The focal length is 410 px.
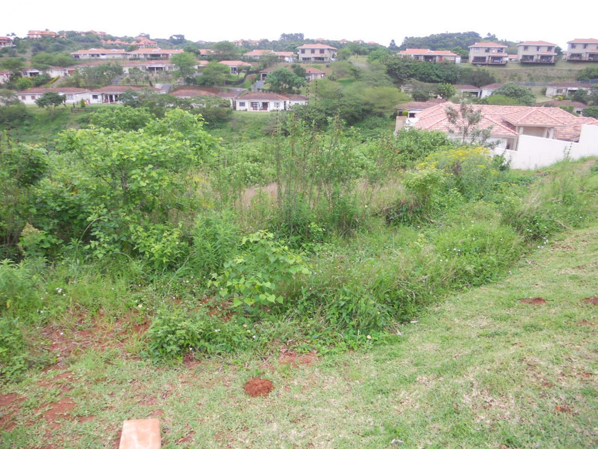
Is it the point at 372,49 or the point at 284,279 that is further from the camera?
the point at 372,49

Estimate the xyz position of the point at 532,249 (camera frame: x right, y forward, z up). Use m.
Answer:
(3.14, 5.46, -0.34)

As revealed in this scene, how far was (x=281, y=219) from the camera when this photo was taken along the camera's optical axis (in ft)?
18.5

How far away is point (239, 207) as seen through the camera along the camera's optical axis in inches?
229

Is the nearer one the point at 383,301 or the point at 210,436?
the point at 210,436

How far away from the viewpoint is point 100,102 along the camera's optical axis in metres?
42.7

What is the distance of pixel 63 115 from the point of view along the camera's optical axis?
120 feet

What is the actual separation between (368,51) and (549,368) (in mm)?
75701

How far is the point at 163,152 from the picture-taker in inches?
193

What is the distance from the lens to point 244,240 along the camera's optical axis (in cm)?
389

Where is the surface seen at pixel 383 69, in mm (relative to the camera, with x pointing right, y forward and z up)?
(9942, 47844, 18322)

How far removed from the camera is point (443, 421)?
259 centimetres

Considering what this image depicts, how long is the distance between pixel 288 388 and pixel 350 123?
33.1 meters

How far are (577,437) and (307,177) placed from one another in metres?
4.26

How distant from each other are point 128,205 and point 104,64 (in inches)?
2216

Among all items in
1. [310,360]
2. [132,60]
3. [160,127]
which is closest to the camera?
[310,360]

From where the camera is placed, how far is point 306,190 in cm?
595

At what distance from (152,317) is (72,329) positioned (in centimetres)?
68

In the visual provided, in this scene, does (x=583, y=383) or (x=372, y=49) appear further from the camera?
(x=372, y=49)

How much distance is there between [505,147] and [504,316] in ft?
55.1

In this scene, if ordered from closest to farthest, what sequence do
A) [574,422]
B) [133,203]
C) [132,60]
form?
[574,422] < [133,203] < [132,60]

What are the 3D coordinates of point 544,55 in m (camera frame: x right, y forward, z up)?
(36.90, 60.84, 25.40)

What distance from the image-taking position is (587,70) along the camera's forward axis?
49.7m
